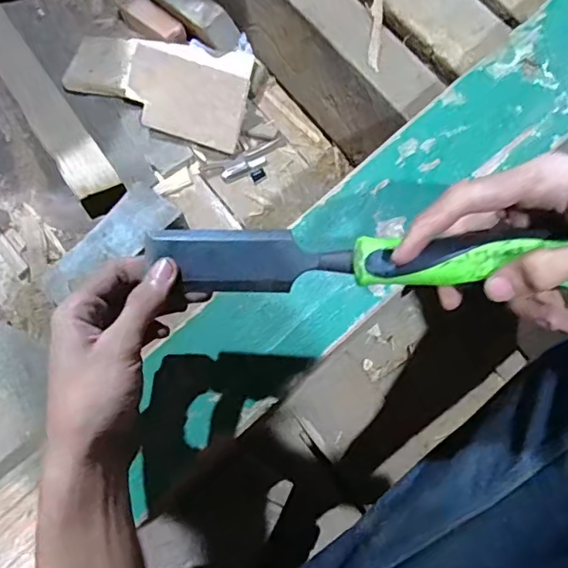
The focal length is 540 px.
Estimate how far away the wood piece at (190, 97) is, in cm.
62.3
